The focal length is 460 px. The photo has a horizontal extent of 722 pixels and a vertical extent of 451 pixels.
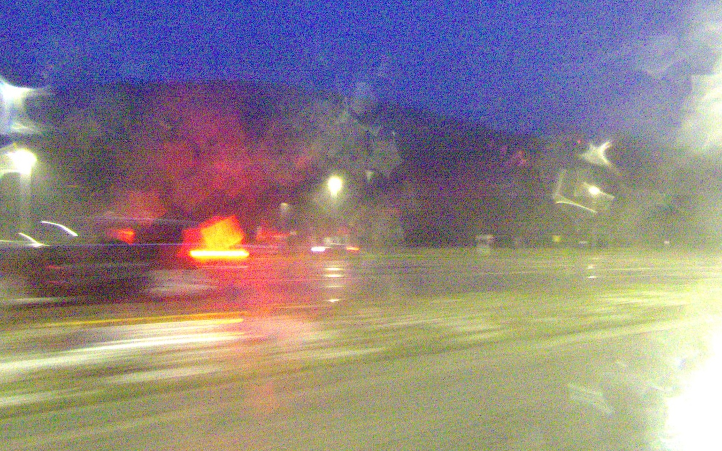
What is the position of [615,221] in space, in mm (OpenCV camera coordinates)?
(16644, -236, 31154)

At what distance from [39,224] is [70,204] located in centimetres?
53

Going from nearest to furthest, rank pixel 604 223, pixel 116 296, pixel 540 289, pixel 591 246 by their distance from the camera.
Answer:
pixel 116 296 → pixel 540 289 → pixel 591 246 → pixel 604 223

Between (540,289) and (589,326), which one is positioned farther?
(540,289)

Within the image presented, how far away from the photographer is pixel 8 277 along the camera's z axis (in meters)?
6.82

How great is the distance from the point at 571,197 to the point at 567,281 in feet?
74.8

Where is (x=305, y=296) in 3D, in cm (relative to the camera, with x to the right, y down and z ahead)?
(-101, 123, 832)

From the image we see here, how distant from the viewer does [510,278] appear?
1243 centimetres

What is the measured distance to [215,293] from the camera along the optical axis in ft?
27.7

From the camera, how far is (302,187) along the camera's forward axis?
68024 millimetres

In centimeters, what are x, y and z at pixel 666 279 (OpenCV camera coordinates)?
(775, 132, 1216)

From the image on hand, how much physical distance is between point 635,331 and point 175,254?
7397mm

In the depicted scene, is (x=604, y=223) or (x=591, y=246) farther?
(x=604, y=223)

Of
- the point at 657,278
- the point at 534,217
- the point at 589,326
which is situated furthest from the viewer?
the point at 534,217

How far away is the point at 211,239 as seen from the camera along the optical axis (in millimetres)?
8521

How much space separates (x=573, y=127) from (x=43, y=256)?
111 feet

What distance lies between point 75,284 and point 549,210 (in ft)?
99.7

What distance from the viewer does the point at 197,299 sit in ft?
26.7

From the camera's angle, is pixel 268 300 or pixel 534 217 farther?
pixel 534 217

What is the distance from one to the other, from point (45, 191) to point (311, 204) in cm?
6134

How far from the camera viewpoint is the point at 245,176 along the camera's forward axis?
28.3 feet

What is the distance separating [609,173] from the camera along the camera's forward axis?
1298 inches

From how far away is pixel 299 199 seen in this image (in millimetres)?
68600
